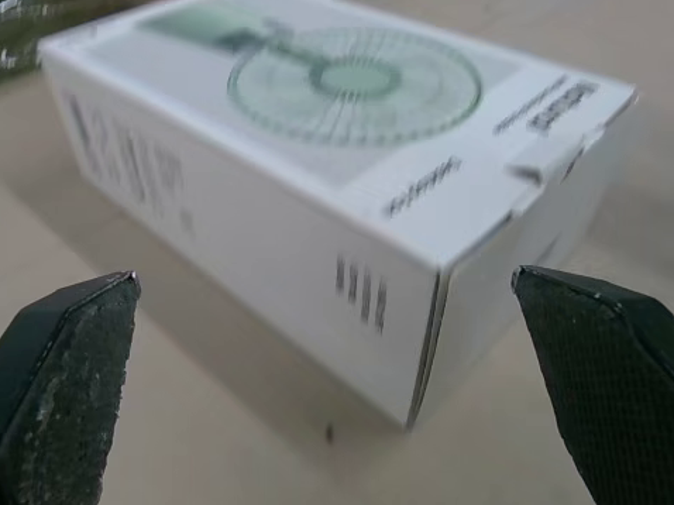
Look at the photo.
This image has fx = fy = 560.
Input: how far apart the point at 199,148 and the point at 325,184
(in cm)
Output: Close to 5.8 cm.
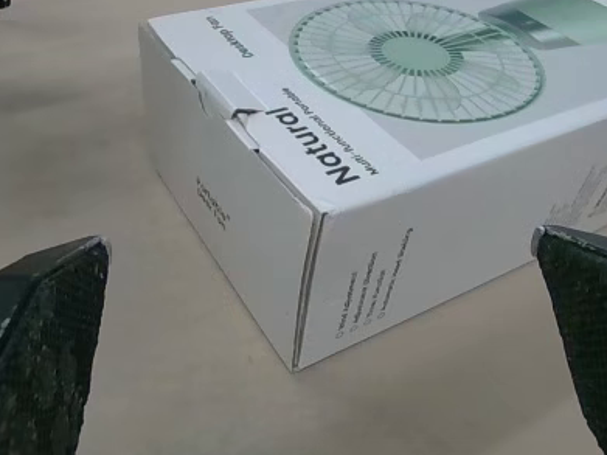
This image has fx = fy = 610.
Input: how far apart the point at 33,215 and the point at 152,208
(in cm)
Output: Close to 5.1 cm.
